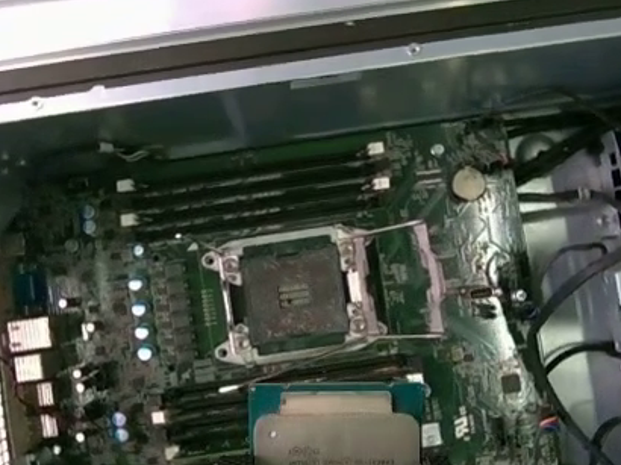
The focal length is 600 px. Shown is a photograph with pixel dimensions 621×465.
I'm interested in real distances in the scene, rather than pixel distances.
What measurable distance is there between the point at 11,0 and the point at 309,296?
10.81 inches

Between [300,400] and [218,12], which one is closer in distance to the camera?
[300,400]

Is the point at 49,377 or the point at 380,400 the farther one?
the point at 49,377

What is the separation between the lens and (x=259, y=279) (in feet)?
1.18

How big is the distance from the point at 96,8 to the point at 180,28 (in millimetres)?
57

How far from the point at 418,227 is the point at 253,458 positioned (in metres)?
0.24

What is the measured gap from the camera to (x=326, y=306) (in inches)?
14.09

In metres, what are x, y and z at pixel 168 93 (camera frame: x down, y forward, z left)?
(-0.050, 0.216, 0.051)

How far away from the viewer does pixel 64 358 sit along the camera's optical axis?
354 millimetres

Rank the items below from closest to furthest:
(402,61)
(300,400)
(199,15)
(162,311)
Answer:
(300,400) → (402,61) → (162,311) → (199,15)

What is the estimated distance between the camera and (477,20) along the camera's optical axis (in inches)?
8.63

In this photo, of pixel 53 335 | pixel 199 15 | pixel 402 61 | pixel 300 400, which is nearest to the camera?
pixel 300 400

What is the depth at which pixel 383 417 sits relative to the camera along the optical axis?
15.4cm

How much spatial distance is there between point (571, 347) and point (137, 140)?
0.935 ft

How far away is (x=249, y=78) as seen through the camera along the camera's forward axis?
0.22m

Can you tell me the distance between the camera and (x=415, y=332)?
0.36 meters

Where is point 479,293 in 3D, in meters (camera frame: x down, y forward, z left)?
(0.036, 0.353, -0.099)

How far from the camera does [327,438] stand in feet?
0.50

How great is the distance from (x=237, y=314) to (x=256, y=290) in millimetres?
19

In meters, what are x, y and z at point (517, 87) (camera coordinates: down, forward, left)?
(-0.076, 0.317, -0.108)

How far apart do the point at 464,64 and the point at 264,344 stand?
0.20 metres

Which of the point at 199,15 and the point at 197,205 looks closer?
the point at 197,205

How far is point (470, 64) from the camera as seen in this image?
245mm
